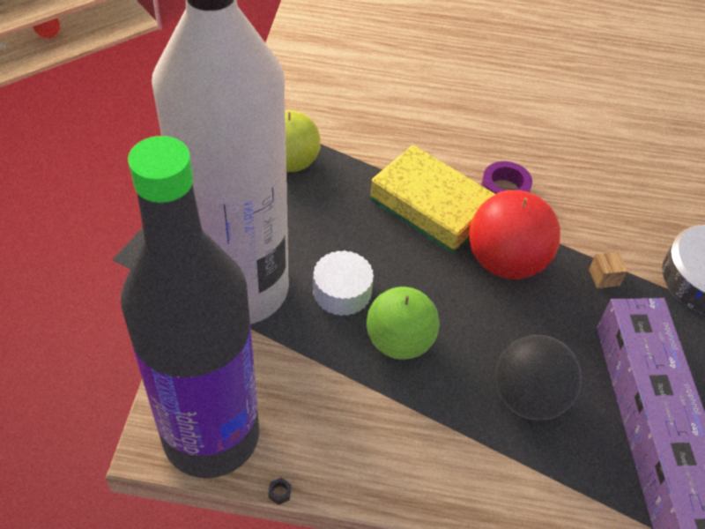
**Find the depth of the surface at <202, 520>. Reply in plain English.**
Depth: 1435 millimeters.

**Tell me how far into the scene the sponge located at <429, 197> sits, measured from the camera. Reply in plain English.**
Roughly 774 millimeters from the viewpoint.

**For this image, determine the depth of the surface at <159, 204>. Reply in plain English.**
About 419 millimeters from the camera.

